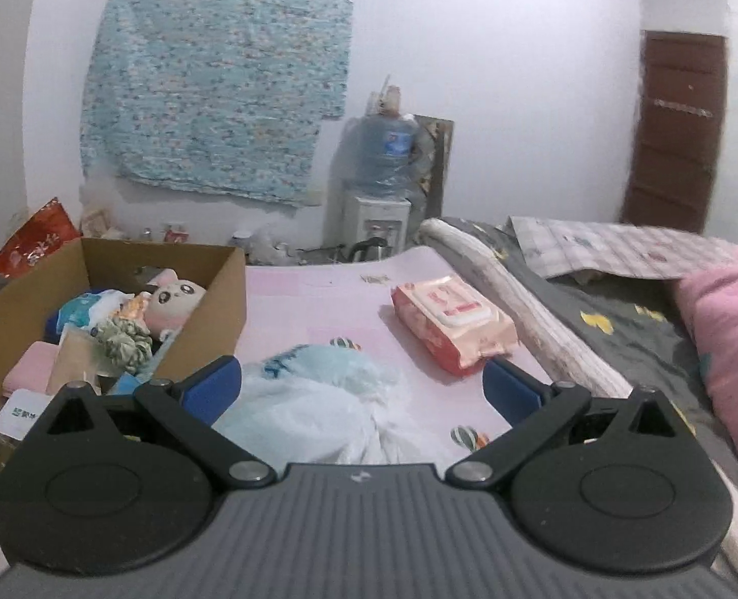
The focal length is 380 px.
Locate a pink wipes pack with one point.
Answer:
(451, 317)

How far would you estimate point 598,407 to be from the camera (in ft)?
0.273

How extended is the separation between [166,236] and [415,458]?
1727 millimetres

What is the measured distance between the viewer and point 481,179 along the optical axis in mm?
2063

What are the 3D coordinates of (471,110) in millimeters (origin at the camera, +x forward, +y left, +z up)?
(1904, -580, 1057)

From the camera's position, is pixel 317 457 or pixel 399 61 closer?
pixel 317 457

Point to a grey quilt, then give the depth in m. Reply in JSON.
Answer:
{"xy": [609, 327], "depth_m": 0.664}

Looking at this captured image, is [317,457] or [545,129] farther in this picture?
[545,129]

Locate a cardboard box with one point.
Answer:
(223, 296)

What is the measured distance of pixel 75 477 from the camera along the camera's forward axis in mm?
46

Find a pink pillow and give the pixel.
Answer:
(726, 327)

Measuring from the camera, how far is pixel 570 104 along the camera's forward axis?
2.069 m

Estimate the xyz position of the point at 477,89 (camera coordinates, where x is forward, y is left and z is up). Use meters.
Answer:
(1.870, -0.619, 1.192)

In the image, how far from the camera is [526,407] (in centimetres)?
10.1

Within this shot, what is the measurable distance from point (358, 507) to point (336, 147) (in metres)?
1.899

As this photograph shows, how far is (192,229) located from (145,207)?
0.265m

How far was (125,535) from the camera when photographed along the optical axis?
39 millimetres

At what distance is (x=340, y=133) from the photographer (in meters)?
1.757

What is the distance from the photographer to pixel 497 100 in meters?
1.927

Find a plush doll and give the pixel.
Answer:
[175,296]

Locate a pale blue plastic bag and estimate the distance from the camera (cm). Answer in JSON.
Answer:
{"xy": [315, 397], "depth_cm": 28.4}

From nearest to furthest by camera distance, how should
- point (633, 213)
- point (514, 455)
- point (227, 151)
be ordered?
point (514, 455), point (227, 151), point (633, 213)

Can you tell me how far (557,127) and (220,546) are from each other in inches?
105.84
